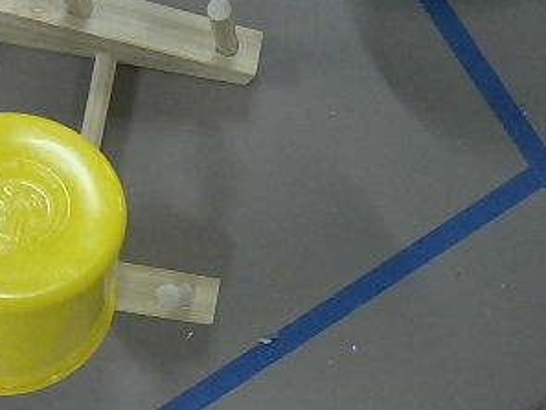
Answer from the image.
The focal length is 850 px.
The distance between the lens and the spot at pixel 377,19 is 0.364 m.
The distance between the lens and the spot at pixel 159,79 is 0.362 m.
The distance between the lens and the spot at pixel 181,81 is 0.362 m.
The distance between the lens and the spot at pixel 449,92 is 0.361 m.
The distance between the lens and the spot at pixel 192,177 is 0.358 m.
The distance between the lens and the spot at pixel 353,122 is 0.360 m.
